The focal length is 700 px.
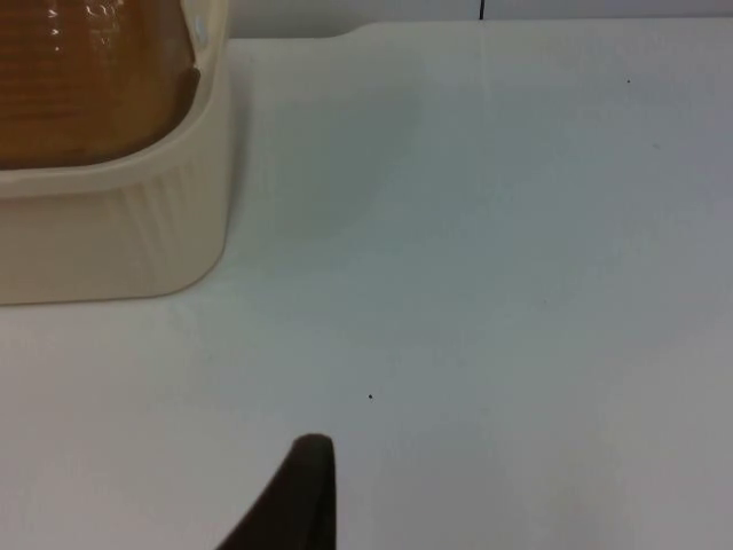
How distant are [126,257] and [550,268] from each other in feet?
0.973

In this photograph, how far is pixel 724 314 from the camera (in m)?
0.480

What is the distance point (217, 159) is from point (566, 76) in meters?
0.371

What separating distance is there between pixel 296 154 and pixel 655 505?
38.8 centimetres

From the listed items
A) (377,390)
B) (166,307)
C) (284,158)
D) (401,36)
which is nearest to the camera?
(377,390)

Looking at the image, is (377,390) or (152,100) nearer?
(152,100)

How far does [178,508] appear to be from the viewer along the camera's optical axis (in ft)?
1.318

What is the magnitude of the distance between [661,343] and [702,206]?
0.145 m

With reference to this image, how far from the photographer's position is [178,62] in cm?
43.5

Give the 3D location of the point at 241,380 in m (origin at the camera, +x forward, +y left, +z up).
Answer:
(0.455, 0.081, -0.056)

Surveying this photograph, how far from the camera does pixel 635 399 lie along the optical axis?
1.442 feet

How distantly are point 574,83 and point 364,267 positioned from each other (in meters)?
0.301

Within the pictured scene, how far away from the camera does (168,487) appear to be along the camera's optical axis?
0.410 m

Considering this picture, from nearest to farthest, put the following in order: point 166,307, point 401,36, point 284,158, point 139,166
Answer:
point 139,166, point 166,307, point 284,158, point 401,36

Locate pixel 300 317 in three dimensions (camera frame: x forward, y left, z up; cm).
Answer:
(48.8, 4.5, -1.6)

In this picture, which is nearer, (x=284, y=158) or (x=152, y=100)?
(x=152, y=100)

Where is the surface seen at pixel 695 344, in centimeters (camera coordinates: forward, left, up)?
(46.5, -21.8, -3.3)

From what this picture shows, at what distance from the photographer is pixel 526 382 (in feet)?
1.473

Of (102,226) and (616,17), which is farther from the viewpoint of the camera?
(616,17)

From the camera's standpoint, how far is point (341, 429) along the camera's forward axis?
0.431 metres

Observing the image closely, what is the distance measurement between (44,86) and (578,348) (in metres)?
0.357

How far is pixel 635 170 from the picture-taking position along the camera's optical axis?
0.578 metres

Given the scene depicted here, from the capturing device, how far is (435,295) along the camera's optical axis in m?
0.497
